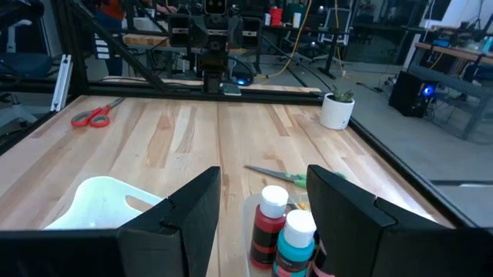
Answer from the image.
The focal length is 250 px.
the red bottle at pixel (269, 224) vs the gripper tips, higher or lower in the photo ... Lower.
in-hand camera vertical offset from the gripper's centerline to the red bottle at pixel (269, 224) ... Down by 115 millimetres.
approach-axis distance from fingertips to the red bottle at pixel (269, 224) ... 109 millimetres.
